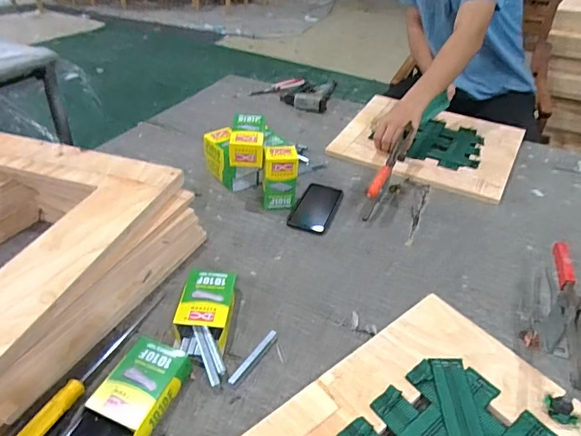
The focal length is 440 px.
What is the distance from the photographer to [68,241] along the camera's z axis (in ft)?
2.00

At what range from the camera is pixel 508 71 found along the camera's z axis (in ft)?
4.52

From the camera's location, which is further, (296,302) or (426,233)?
(426,233)

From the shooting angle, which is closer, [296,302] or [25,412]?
[25,412]

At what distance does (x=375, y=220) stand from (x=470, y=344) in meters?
0.32

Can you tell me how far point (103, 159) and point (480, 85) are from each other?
1.16m

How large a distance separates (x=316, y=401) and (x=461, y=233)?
0.48m

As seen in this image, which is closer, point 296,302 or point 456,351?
point 456,351

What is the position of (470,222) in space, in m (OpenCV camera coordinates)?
(0.364, 0.010, 0.896)

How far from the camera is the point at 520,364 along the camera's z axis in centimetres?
61.0

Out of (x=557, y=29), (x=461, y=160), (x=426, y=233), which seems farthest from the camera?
(x=557, y=29)

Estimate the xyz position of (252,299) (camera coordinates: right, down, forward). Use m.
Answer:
(-0.060, 0.130, 0.704)

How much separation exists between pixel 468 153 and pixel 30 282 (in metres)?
0.98

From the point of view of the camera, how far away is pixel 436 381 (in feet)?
1.92

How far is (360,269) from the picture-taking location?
0.78m

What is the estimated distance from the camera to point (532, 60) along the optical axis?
1731 mm

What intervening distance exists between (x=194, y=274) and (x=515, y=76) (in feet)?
3.98

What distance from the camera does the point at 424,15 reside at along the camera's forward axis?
1416mm

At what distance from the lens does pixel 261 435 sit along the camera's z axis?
0.52 metres

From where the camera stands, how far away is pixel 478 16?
41.91 inches

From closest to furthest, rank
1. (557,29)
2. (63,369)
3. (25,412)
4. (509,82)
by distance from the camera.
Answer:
(25,412), (63,369), (509,82), (557,29)

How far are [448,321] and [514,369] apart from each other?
0.11 metres

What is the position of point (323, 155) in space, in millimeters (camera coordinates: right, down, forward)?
(81, -154, 1095)
